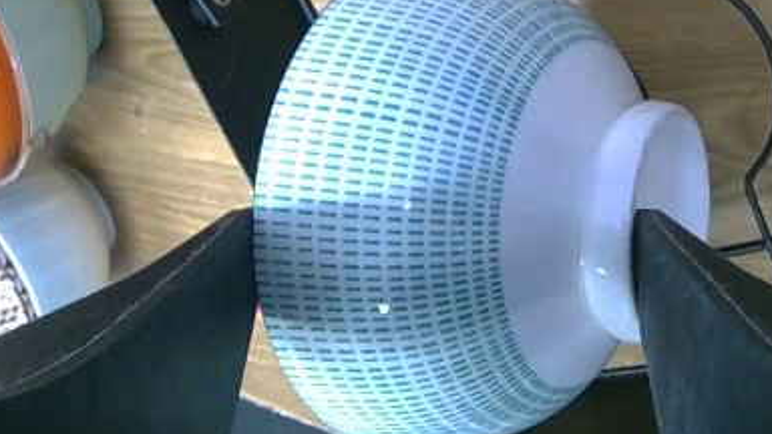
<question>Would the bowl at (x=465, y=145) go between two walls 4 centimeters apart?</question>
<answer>no</answer>
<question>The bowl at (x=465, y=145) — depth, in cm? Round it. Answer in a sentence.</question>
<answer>The distance between the camera and the bowl at (x=465, y=145) comes out to 14 centimeters.</answer>
